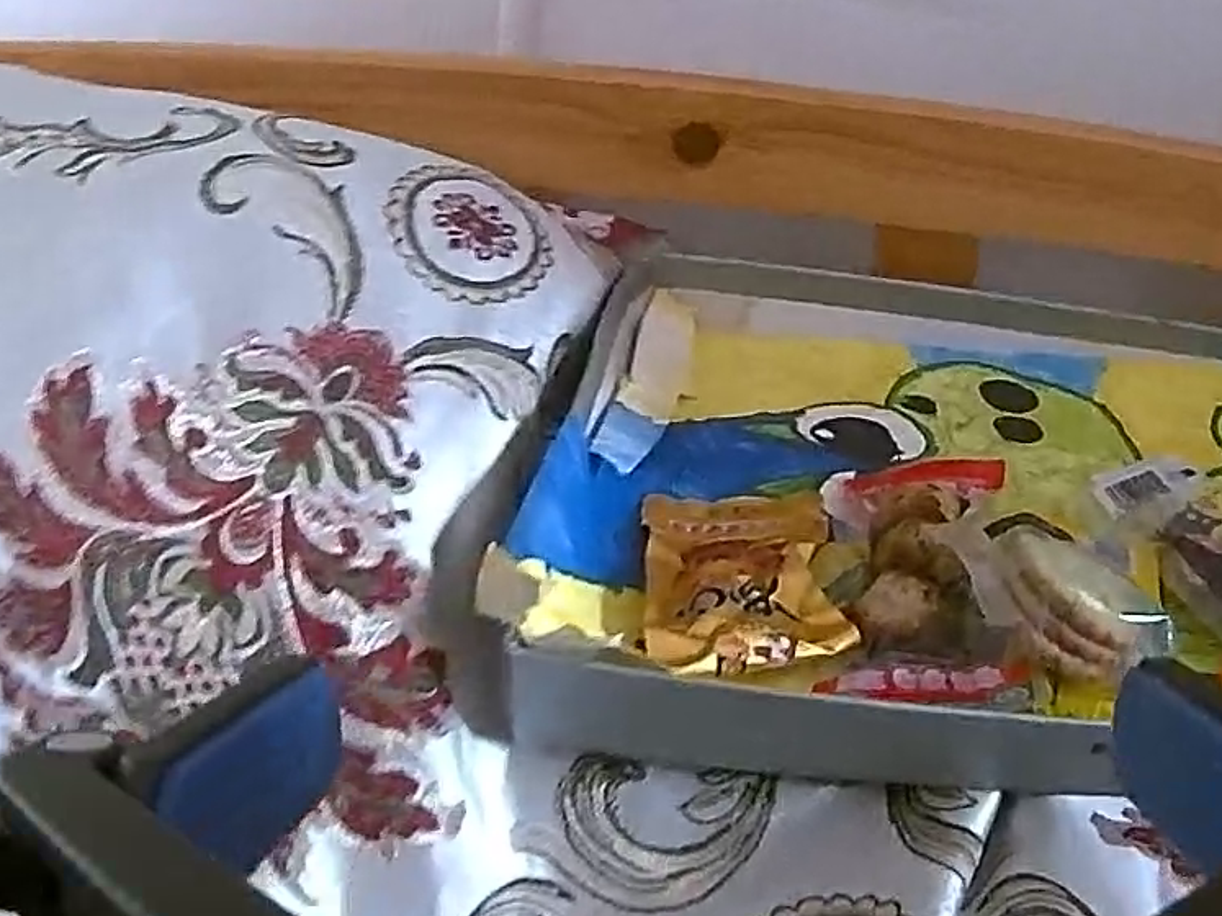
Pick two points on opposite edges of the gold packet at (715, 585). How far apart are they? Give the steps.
Real size ≈ 5.3 cm
Edge pixels: (645, 587), (820, 583)
Apparent size = √((820 - 645)² + (587 - 583)²) = 175 px
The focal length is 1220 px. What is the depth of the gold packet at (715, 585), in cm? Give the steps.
Distance = focal length × real size / apparent size = 1220 × 5.3 / 175 = 36.9 cm
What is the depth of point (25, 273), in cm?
33.3
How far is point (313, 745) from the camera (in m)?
0.122
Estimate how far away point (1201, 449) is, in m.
0.485
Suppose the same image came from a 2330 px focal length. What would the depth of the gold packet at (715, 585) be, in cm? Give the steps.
Distance = focal length × real size / apparent size = 2330 × 5.3 / 175 = 70.6 cm
